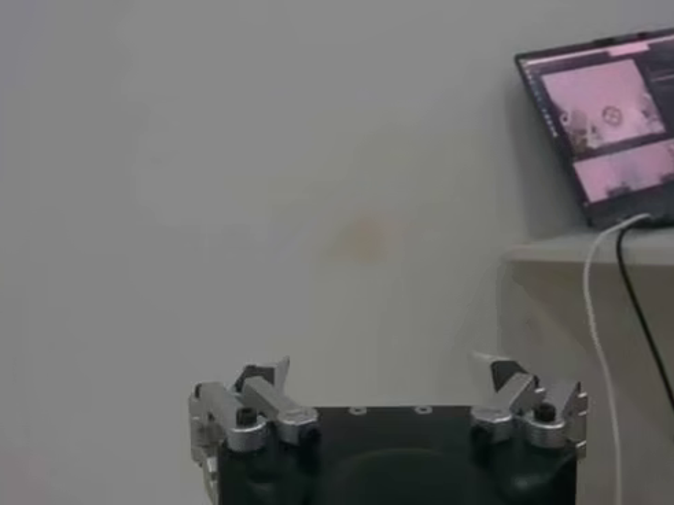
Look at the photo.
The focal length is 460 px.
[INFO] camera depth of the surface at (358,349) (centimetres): 52.8
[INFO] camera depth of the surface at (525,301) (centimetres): 57.8
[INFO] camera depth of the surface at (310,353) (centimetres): 51.5
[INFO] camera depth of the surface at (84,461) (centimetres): 46.5
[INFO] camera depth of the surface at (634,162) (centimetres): 53.3
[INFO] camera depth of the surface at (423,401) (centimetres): 54.6
